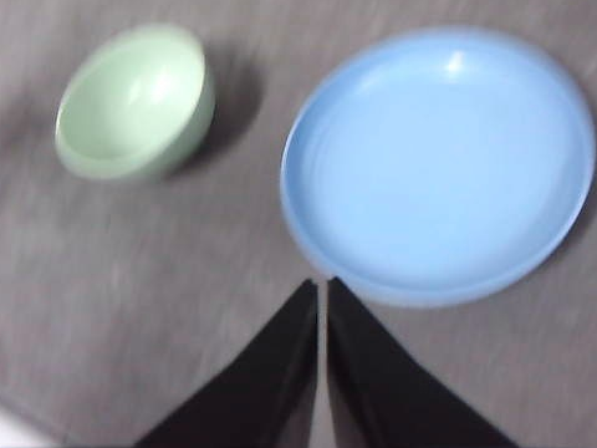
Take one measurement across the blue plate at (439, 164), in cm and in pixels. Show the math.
Physical size ≈ 19.9 cm
Edges: (281, 167), (595, 167)
Apparent size = 595 − 281 = 314 px
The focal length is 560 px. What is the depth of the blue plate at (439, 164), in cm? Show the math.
Depth = focal length × physical size ÷ apparent size = 560 × 19.9 ÷ 314 = 35.5 cm
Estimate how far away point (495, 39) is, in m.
0.39
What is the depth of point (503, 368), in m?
0.32
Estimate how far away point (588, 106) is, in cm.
36.9
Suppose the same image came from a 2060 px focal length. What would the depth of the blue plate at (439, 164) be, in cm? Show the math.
Depth = focal length × physical size ÷ apparent size = 2060 × 19.9 ÷ 314 = 130.6 cm
